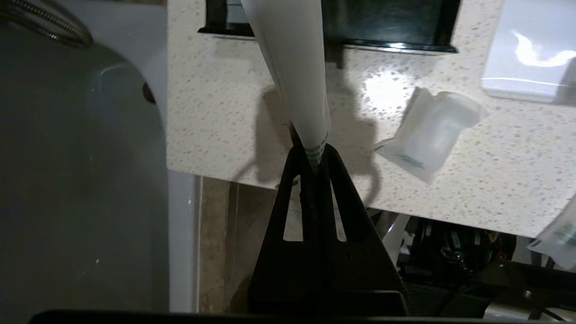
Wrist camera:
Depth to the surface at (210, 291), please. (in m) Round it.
Depth: 0.75 m.
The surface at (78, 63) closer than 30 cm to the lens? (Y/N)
N
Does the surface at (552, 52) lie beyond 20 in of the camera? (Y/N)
N
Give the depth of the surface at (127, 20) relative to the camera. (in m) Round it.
The camera is 0.56 m from the surface at (127, 20).
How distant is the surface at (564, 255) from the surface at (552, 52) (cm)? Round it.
About 19 cm apart.
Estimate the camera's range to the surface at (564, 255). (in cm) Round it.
Roughly 27 cm from the viewpoint.
